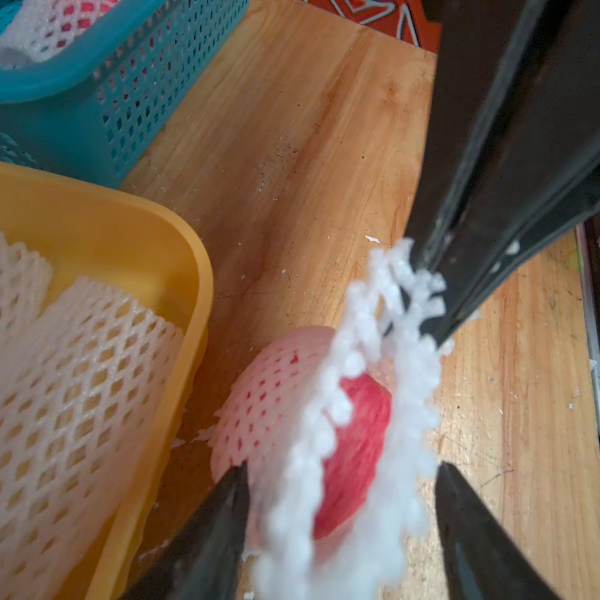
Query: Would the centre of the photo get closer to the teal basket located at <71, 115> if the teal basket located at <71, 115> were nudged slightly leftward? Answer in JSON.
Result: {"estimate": "no"}
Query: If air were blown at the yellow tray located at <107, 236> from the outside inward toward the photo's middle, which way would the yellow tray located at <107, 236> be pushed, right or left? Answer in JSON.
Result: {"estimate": "right"}
